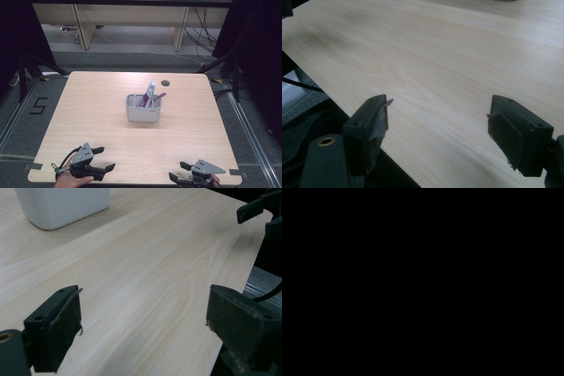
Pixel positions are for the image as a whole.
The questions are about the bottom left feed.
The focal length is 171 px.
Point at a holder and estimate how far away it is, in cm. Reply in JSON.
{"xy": [62, 206], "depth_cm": 24.2}
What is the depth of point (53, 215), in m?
0.239
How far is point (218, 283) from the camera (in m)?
0.228
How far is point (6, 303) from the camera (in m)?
0.167
